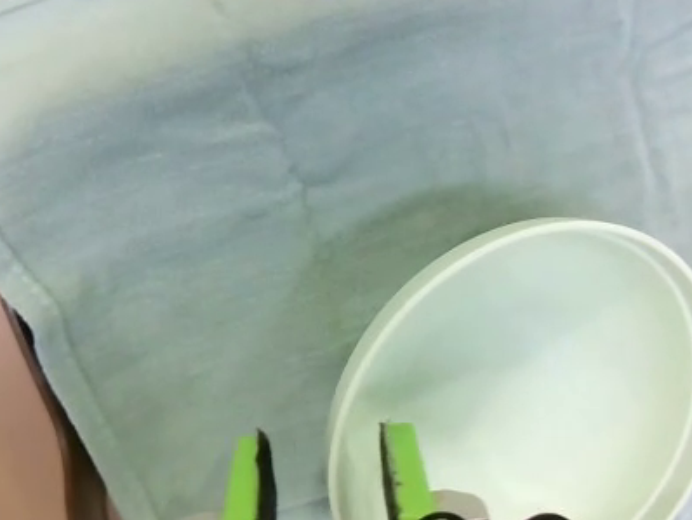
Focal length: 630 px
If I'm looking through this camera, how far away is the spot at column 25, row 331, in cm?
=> 15.7cm.
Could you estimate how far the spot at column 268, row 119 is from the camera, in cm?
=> 16.3cm.
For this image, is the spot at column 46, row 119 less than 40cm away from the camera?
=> Yes.
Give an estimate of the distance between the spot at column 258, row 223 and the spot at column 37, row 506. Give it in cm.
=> 11.2cm.
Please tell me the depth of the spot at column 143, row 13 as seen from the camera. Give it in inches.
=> 5.9in.
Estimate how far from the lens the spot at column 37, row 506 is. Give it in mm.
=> 169mm.
